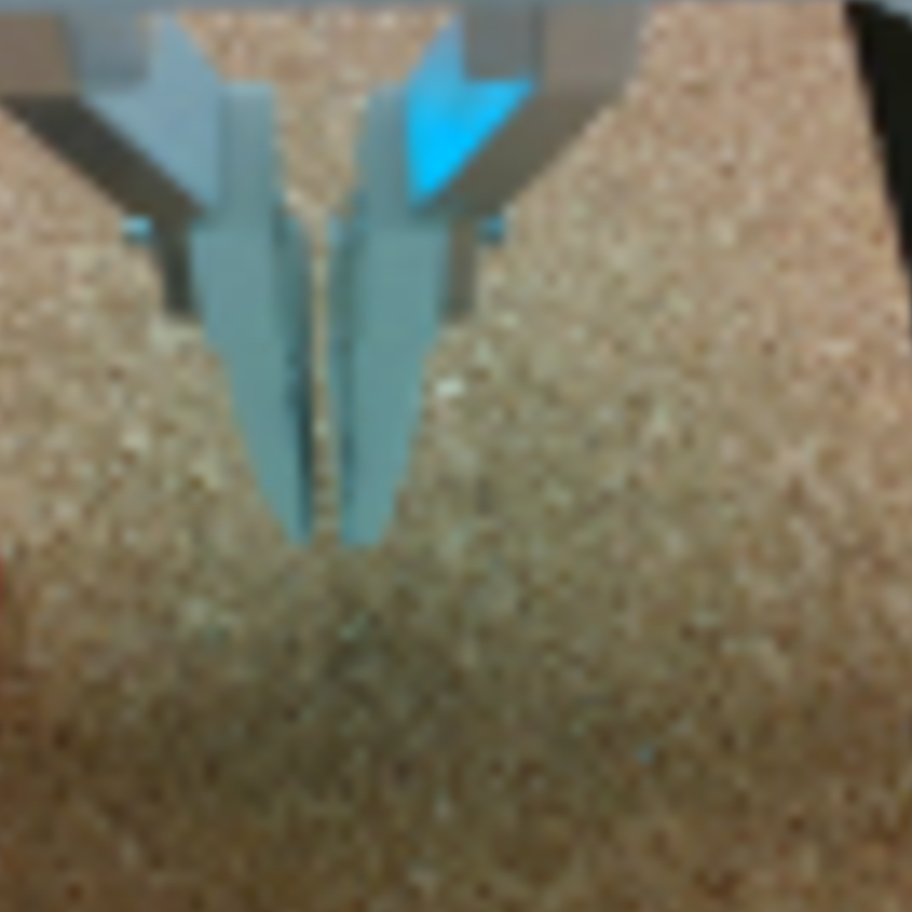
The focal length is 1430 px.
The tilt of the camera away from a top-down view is 37 deg.
